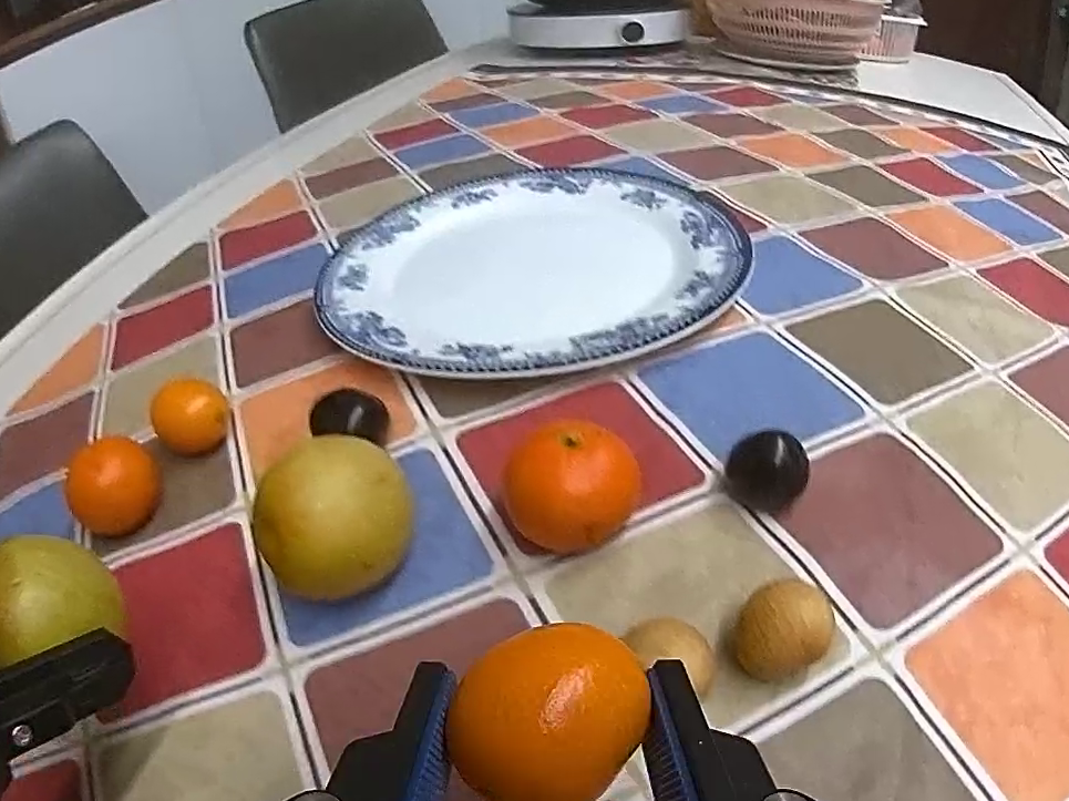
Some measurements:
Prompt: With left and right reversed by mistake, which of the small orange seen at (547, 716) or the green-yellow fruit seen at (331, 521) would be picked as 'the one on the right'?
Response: The green-yellow fruit

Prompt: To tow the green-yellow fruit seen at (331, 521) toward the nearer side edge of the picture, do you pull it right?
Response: No

